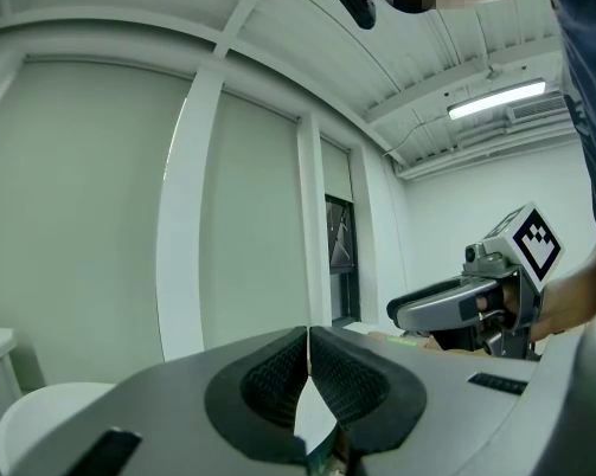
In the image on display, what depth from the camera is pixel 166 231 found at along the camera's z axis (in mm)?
766

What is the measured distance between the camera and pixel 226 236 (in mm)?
1076

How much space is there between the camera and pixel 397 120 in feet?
6.11

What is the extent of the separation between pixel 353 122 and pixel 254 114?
43.94 inches

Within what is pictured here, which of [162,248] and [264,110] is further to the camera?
[264,110]

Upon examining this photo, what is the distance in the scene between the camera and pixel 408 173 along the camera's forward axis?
8.319 ft

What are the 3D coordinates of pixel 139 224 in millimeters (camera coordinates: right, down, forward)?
(-833, -73, 769)

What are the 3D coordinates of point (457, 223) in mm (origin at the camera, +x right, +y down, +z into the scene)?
(2523, -244, 2244)

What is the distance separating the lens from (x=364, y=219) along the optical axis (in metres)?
1.94

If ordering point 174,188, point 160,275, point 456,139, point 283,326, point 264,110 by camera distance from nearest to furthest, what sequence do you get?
point 160,275 < point 174,188 < point 283,326 < point 264,110 < point 456,139

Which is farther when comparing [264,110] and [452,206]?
[452,206]

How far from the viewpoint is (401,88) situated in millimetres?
1381

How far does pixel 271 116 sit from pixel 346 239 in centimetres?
151.4

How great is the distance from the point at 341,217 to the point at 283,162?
0.99 meters

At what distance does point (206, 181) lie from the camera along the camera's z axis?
1033 millimetres

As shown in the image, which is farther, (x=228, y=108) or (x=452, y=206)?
(x=452, y=206)

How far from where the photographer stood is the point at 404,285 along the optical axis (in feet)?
7.35

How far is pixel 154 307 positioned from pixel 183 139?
92.7cm

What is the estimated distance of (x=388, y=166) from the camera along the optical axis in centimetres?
247.9

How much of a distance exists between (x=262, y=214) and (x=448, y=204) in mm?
2932

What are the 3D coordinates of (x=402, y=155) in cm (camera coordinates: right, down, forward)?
(166.2, -133.5, 247.6)

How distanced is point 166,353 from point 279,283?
0.81m

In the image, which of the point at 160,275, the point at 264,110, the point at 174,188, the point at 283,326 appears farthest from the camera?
the point at 264,110
